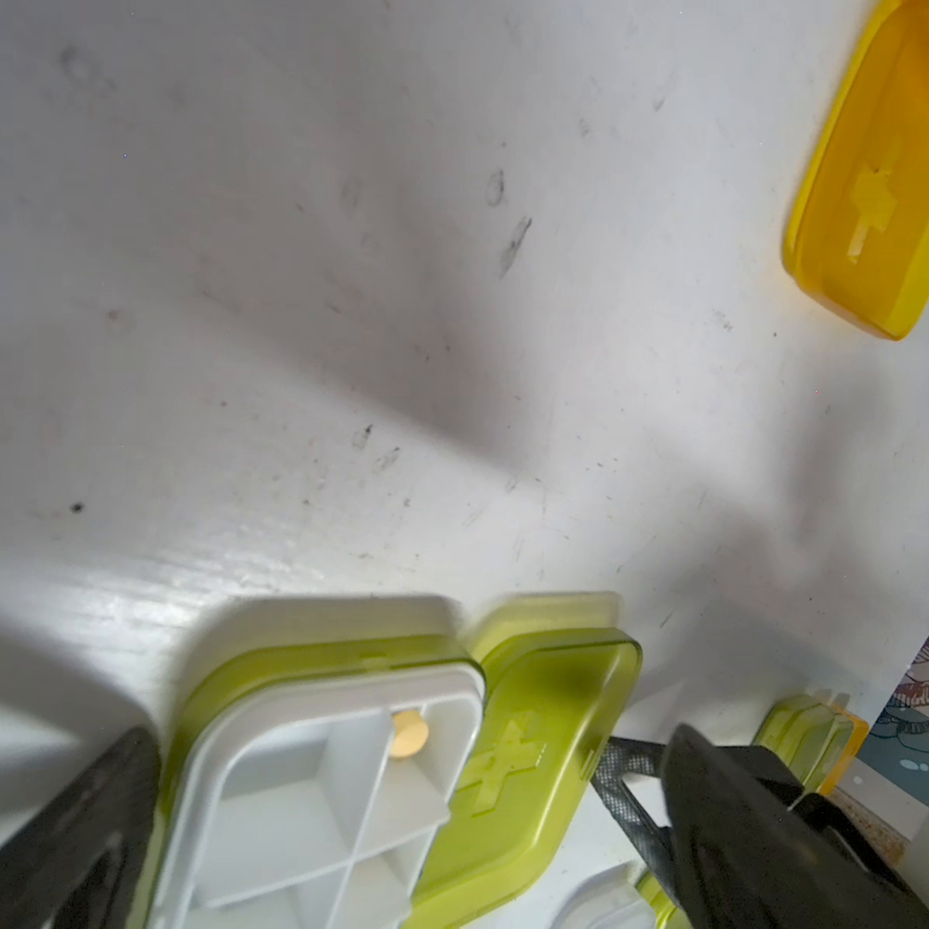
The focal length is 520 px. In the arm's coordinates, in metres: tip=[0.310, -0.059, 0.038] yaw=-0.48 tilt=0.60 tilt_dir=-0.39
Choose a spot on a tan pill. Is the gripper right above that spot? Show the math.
Tan pill: pixel (410, 734)
Going straight down, the gripper lands at: (379, 710)
Error right in the image ≈ 0.010 m
Error up in the image ≈ -0.017 m
Image right, in the arm's axes = (cos(yaw), sin(yaw)) = (cos(-0.48), sin(-0.48)) = (0.887, -0.462)
Image up, in the arm's axes = (-sin(yaw), cos(yaw)) = (0.462, 0.887)
Move = error right · image right + error up · image up = 0.010 · (0.887, -0.462) + (-0.017) · (0.462, 0.887) = (0.001, -0.020) m
New position = tip + move = (0.310, -0.059) + (0.001, -0.020) = (0.311, -0.079) m
Length of the move = √(0.001² + (-0.020)²) = 0.02002 m
Lined up (within 0.02 m)? 0.02002 ≥ 0.02, so no
